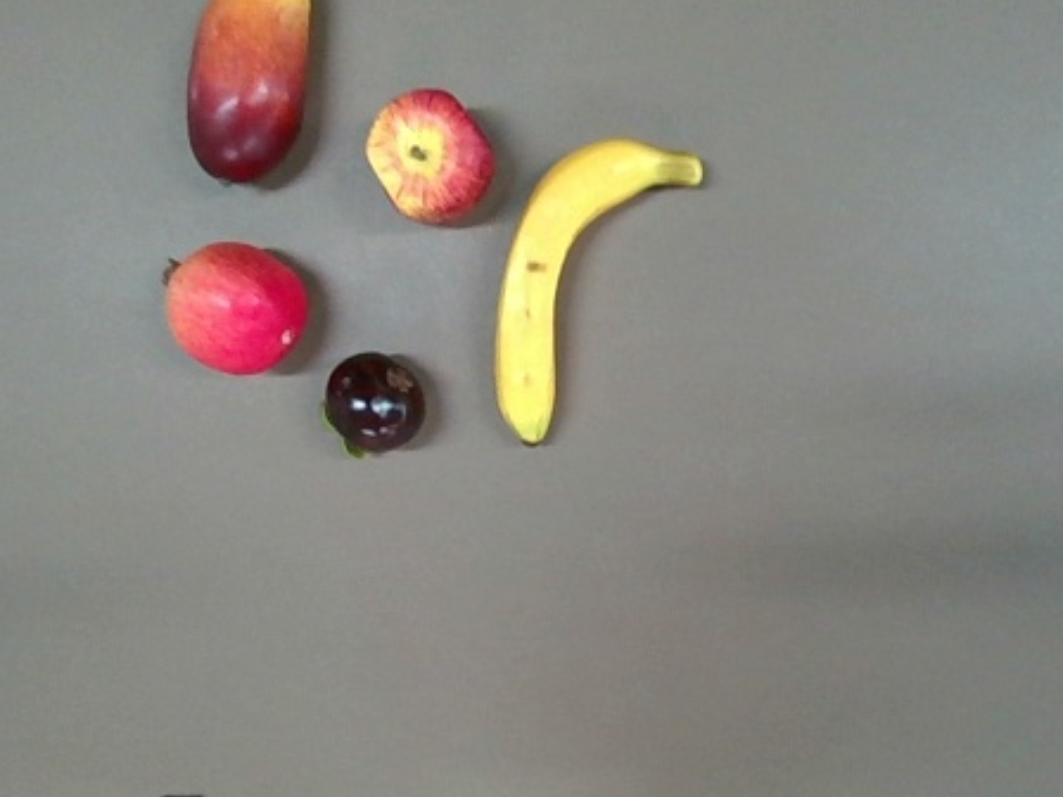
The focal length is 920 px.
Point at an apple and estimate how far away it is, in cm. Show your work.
Pixel: (430, 160)
Edge pixels: (389, 102), (470, 210)
Span in pixels = sqrt((470 - 389)^2 + (210 - 102)^2) = 135 px
True span: about 7.1 cm
Depth = focal length * true span / span in pixels = 920 * 7.1 / 135 = 48.4 cm
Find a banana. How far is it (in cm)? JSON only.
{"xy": [601, 176], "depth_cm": 52.0}
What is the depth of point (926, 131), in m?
0.53
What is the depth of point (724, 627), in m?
0.60
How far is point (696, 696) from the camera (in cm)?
60.9
